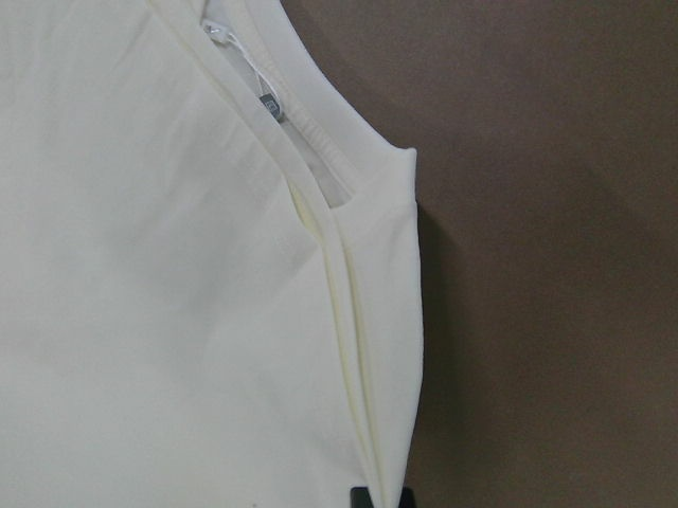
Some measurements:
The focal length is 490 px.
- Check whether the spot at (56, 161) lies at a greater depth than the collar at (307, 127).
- Yes
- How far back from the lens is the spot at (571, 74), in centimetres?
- That's 20.9 centimetres.
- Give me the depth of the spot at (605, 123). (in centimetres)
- Roughly 20.6 centimetres.
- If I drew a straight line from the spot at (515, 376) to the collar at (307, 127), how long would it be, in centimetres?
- They're about 15.3 centimetres apart.
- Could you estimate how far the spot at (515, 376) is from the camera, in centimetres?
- Its depth is about 22.0 centimetres.
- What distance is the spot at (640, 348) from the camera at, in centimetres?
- 20.5 centimetres.
